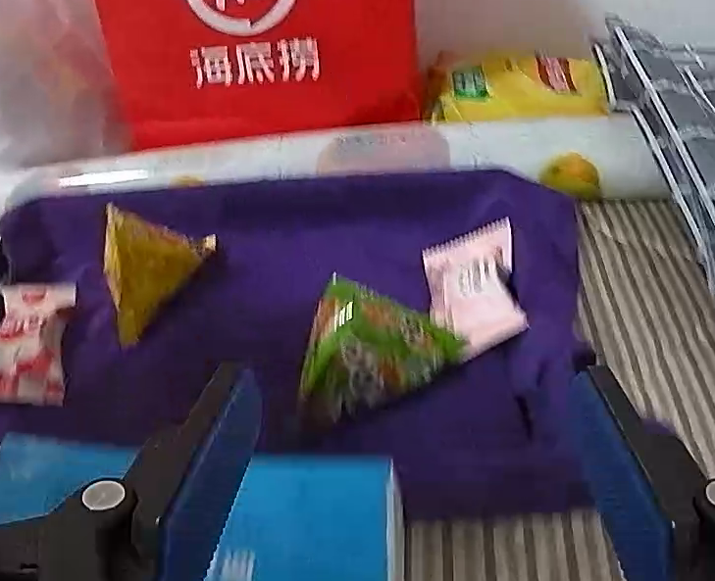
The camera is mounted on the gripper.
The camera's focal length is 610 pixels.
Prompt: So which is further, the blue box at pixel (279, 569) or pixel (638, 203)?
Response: pixel (638, 203)

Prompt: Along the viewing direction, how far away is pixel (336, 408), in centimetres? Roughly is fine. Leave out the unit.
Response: 25

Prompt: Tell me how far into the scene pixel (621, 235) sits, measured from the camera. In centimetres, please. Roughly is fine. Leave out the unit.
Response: 35

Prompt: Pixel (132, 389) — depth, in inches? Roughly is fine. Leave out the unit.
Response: 11

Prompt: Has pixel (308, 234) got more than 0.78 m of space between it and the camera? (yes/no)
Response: no

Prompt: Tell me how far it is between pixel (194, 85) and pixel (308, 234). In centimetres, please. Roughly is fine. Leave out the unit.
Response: 15

